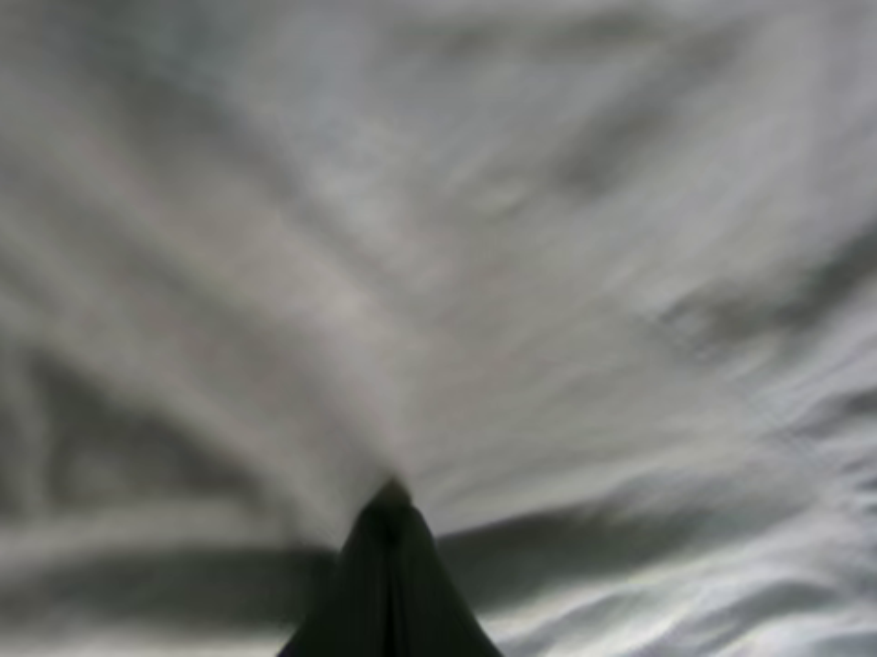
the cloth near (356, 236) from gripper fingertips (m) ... 0.050
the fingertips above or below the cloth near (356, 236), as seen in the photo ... below
